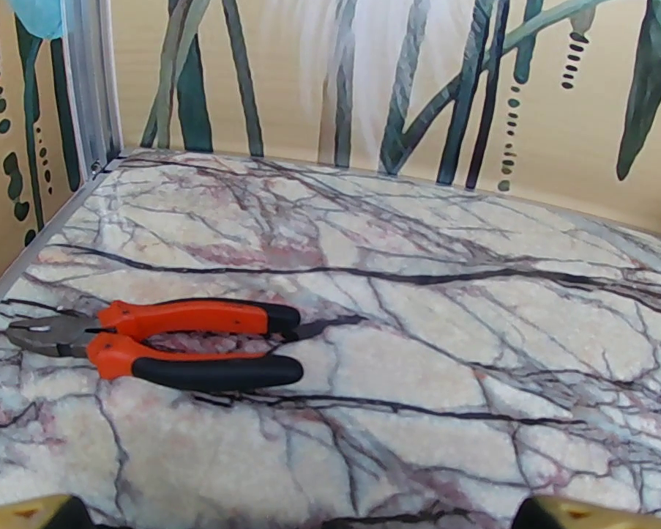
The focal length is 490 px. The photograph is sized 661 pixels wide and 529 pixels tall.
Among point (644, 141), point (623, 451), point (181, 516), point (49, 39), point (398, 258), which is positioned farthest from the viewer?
point (644, 141)

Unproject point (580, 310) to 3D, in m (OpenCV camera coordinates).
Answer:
(0.173, 0.029, 0.302)

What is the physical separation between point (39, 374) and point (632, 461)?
12.75 inches

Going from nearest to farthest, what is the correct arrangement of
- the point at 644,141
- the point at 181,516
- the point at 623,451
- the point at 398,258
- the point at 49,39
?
1. the point at 181,516
2. the point at 623,451
3. the point at 398,258
4. the point at 49,39
5. the point at 644,141

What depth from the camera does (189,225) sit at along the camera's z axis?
0.335 m

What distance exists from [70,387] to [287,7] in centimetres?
33.5

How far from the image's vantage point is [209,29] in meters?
0.390

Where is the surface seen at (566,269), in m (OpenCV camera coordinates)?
(0.179, 0.002, 0.338)

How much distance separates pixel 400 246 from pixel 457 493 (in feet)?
0.594

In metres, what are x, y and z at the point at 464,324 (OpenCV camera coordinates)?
(0.080, 0.035, 0.282)

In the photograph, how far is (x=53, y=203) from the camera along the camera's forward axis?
413 mm

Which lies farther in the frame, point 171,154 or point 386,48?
point 171,154

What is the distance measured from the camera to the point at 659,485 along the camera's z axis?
19.5cm

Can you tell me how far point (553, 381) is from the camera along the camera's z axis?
0.252 metres

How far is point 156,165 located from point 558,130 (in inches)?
14.26

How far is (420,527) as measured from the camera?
0.182m

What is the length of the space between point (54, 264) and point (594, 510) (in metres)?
0.322

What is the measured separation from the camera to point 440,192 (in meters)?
0.406

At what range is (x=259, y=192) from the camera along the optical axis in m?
0.375

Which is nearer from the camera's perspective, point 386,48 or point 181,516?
point 181,516

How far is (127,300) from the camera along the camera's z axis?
271 mm

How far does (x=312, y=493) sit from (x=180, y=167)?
11.85 inches
